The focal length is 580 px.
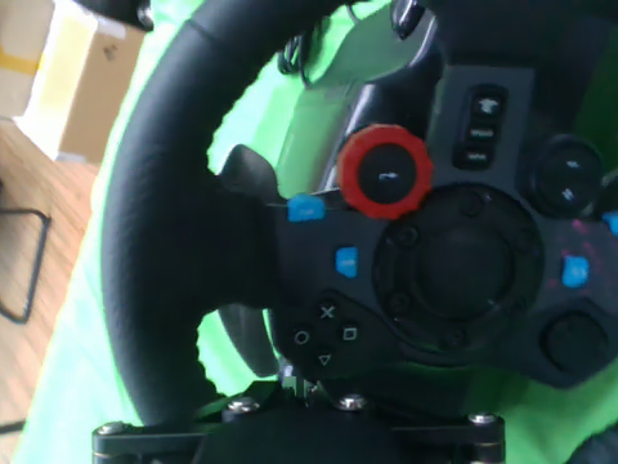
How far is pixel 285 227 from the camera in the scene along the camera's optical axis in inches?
8.33

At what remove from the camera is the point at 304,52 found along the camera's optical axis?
478 mm

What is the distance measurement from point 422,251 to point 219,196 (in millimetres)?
76

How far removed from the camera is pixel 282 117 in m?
0.50

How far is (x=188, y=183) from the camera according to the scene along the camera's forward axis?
189mm

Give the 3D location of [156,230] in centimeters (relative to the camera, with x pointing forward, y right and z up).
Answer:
(18.9, -5.0, 0.1)

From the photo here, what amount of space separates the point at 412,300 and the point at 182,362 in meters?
0.09

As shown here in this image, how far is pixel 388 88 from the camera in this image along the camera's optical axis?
276 millimetres

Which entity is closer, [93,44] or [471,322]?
[471,322]

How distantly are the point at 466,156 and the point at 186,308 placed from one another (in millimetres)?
112

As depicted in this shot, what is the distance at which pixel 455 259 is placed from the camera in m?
0.21

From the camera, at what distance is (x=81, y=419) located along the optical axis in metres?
0.69

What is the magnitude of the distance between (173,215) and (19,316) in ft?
9.64

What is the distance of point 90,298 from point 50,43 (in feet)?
4.14

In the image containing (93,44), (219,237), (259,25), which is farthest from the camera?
(93,44)

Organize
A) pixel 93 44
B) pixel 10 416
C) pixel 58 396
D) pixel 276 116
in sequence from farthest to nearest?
pixel 10 416 > pixel 93 44 > pixel 58 396 > pixel 276 116

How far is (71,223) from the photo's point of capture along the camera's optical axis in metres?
2.52

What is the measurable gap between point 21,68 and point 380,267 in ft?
5.70

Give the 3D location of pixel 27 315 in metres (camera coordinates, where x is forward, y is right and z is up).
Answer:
(2.733, -1.314, -0.388)

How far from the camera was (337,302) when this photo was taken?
21.9 centimetres

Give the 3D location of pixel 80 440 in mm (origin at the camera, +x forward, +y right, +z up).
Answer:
(687, -268, -244)

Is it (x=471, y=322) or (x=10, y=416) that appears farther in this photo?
(x=10, y=416)

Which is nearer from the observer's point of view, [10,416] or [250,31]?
[250,31]
